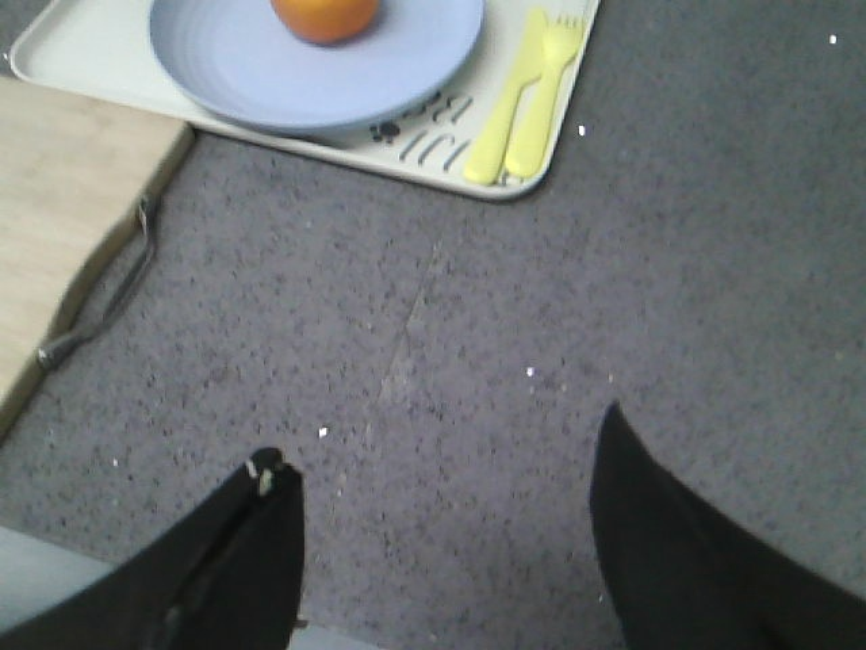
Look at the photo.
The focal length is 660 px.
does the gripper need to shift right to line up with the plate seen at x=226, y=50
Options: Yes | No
No
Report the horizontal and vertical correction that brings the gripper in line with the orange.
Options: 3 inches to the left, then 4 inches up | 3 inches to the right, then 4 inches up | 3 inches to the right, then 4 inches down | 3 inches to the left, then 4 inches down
3 inches to the left, then 4 inches up
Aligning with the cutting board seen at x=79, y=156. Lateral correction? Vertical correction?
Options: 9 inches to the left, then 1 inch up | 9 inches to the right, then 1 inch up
9 inches to the left, then 1 inch up
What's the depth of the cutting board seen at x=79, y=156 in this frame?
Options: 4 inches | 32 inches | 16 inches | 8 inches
16 inches
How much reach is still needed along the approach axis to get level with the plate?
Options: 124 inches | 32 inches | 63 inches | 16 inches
16 inches
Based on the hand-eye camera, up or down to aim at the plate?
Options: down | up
up
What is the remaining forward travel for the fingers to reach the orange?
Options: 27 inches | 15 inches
15 inches
